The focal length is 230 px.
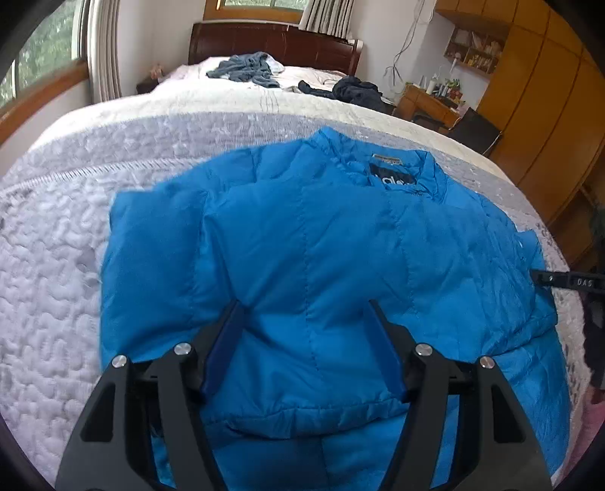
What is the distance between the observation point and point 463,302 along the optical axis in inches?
5.24

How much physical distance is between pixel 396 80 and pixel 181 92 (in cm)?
288.9

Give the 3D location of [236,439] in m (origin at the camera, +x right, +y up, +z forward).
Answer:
(-0.032, -0.090, 0.080)

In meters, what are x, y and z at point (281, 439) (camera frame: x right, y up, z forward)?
(-0.010, -0.092, 0.084)

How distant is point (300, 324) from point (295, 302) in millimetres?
12

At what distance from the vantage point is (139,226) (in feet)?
0.362

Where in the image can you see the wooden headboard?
(272,41)

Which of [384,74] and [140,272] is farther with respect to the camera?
[384,74]

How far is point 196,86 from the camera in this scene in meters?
1.257

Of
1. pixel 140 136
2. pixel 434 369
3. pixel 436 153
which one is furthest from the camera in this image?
pixel 436 153

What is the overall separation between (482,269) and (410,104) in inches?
113.78

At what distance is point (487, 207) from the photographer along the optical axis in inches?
10.39

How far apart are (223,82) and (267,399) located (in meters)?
1.981

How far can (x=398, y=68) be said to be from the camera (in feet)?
6.668

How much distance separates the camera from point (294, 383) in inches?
3.73

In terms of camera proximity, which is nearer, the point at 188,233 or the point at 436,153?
the point at 188,233

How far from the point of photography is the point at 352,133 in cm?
33.6

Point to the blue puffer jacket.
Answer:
[303,233]

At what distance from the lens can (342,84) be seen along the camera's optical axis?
58.2cm

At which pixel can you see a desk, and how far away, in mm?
[430,101], 1859 mm
